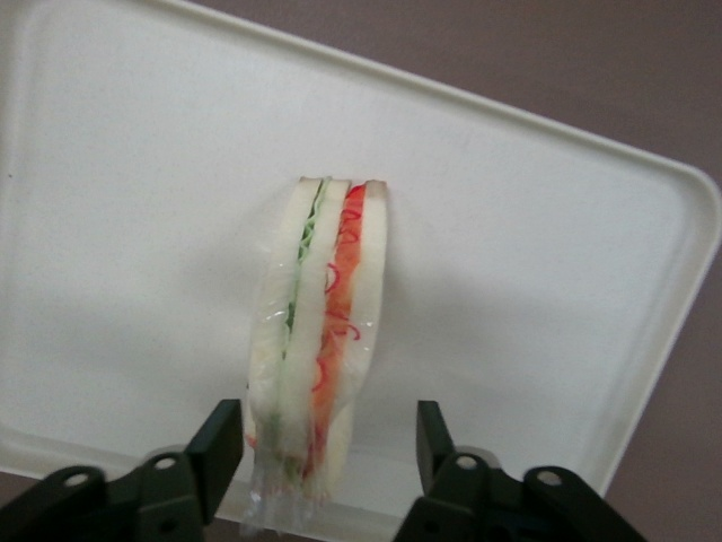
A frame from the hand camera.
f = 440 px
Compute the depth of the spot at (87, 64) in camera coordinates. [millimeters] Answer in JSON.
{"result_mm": 215}
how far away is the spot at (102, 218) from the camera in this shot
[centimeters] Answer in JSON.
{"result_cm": 23.1}
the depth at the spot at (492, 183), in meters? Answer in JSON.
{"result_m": 0.234}
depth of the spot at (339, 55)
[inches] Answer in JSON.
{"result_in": 8.5}
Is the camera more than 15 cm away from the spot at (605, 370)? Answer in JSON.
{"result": true}
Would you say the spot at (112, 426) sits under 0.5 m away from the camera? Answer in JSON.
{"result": true}
